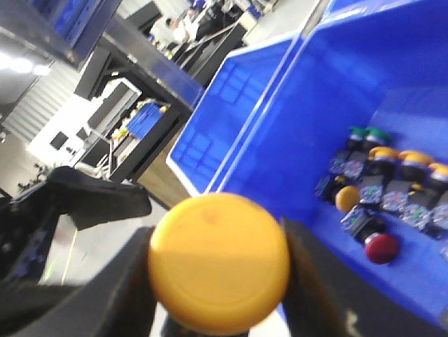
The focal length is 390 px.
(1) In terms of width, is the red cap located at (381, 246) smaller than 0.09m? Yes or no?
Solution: yes
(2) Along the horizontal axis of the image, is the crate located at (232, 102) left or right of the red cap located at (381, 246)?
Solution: left
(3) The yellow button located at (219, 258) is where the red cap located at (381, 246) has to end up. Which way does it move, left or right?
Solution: left
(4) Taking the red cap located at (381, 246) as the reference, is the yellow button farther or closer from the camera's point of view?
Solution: closer
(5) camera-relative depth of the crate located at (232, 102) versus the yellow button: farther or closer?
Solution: farther
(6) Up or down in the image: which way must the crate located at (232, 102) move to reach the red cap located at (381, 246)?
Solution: down
